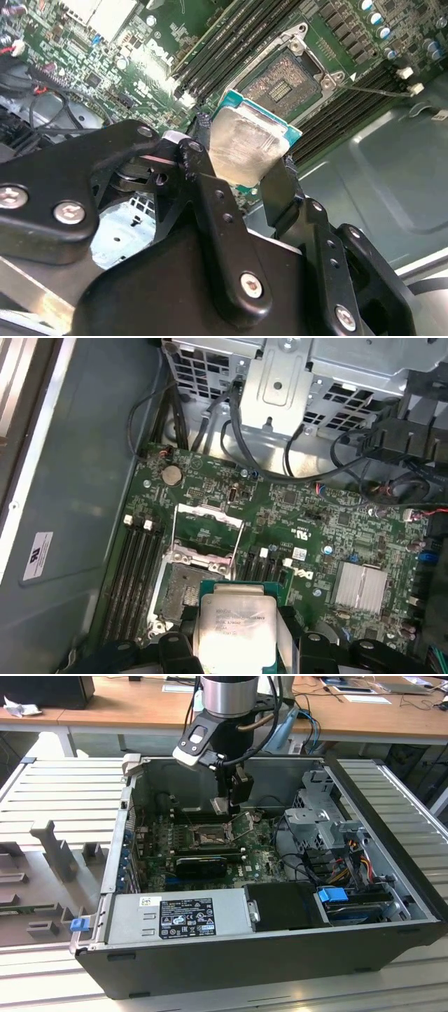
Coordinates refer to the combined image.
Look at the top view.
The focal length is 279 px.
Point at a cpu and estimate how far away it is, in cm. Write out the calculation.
Position in the image: (244, 139)
Edges: (211, 123), (274, 162)
Size in the image = sqrt((274 - 211)**2 + (162 - 123)**2) = 74 px
Actual size ~ 4.0 cm
Depth = focal length * actual size / size in the image = 279 * 4.0 / 74 = 15.1 cm
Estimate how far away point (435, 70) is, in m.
0.244
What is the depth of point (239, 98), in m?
0.134
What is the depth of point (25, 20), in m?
0.227
